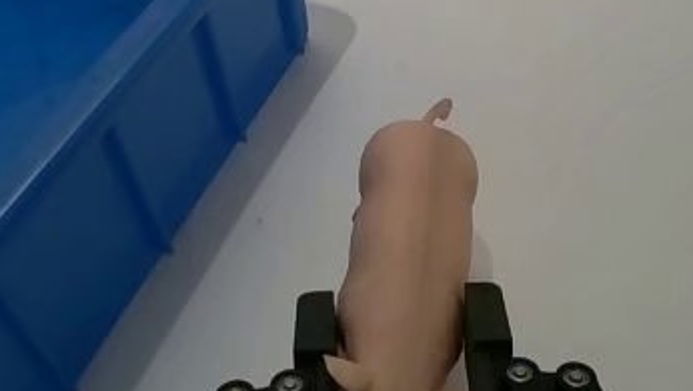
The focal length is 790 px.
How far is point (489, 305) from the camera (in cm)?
16.7
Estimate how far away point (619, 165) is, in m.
0.25
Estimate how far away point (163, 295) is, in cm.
22.3
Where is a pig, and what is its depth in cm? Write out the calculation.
Position in the image: (401, 301)
Edge pixels: (340, 288), (462, 290)
Span in pixels = sqrt((462 - 340)^2 + (290 - 288)^2) = 122 px
Physical span: about 2.7 cm
Depth = focal length * physical span / span in pixels = 790 * 2.7 / 122 = 17.5 cm
